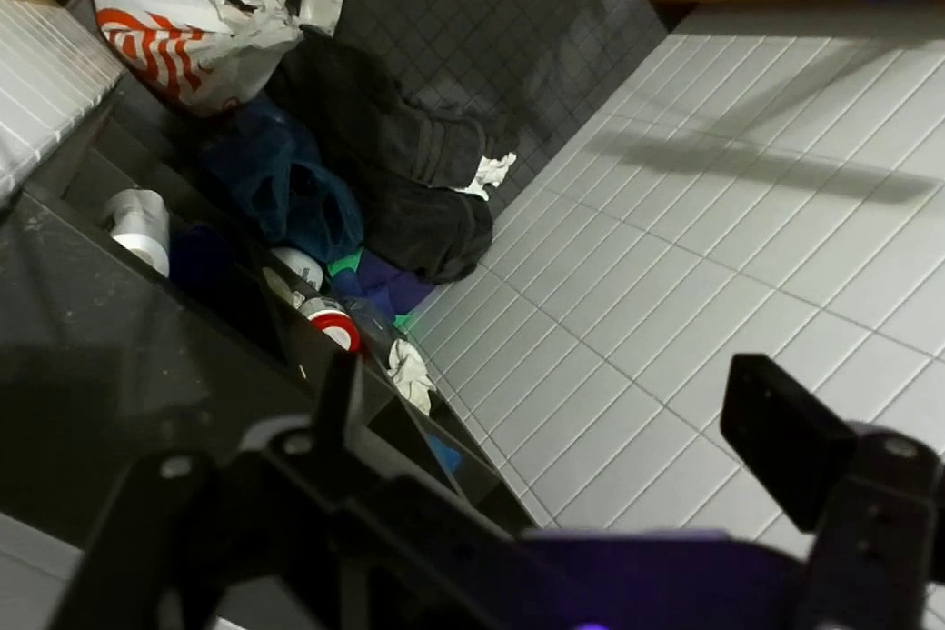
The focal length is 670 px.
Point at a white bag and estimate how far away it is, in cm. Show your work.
Position in the image: (203, 31)
Edge pixels: (112, 45), (293, 45)
Span in pixels = 293 − 112 = 181 px
Physical span ≈ 32.2 cm
Distance from the camera = focal length × physical span / span in pixels = 670 × 32.2 / 181 = 119.2 cm
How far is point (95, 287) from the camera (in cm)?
46.1
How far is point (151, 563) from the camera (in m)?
0.085
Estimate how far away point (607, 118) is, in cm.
161.9
